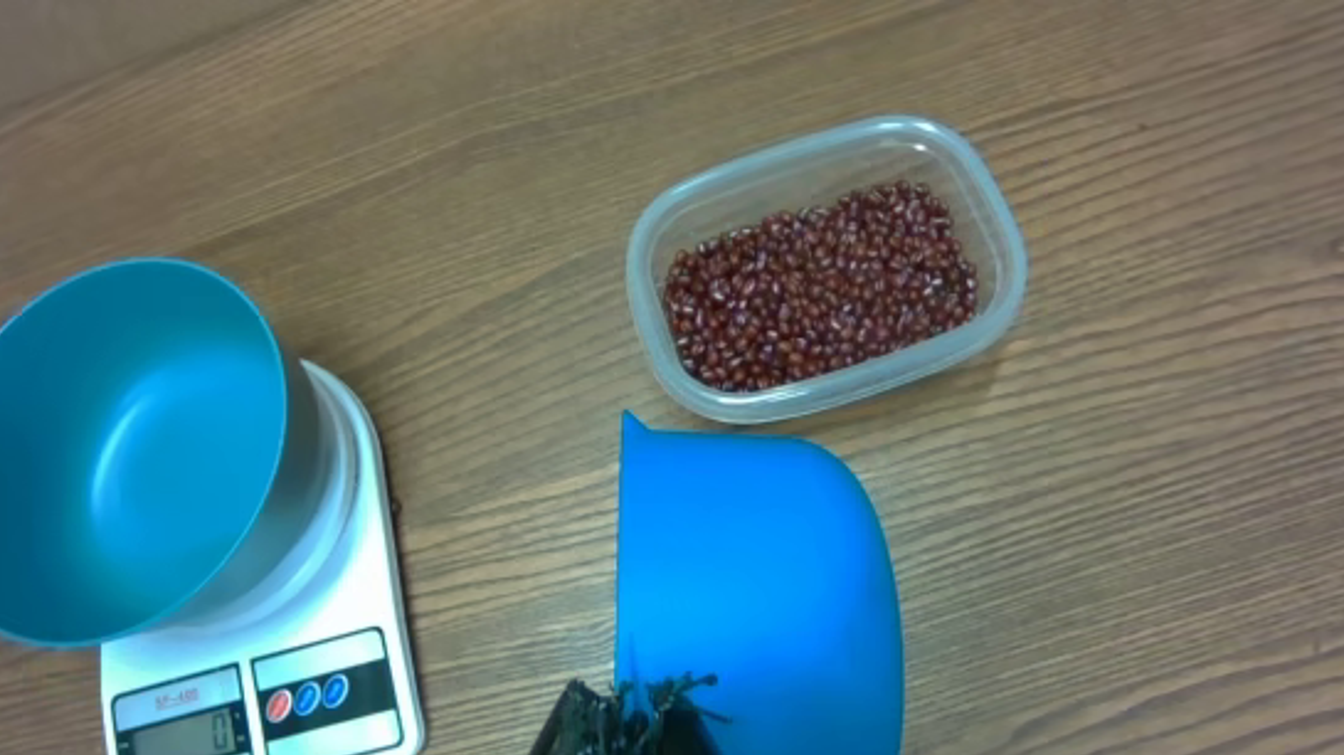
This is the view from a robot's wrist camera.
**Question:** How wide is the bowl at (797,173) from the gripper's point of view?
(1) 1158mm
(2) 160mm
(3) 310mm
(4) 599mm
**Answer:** 2

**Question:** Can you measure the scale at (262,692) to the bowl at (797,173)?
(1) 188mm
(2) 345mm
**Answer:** 2

